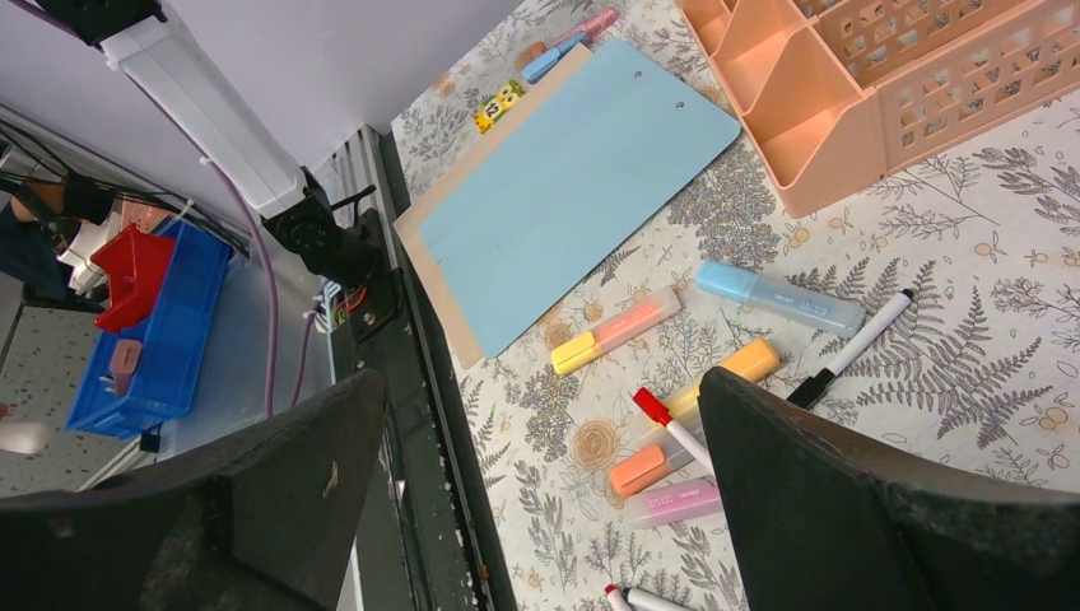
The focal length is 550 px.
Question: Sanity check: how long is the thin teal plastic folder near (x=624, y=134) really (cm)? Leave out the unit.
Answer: 30.7

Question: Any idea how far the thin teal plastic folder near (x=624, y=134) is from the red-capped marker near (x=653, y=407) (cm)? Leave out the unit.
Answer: 28.2

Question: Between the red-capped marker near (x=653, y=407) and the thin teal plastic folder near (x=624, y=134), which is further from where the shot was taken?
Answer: thin teal plastic folder

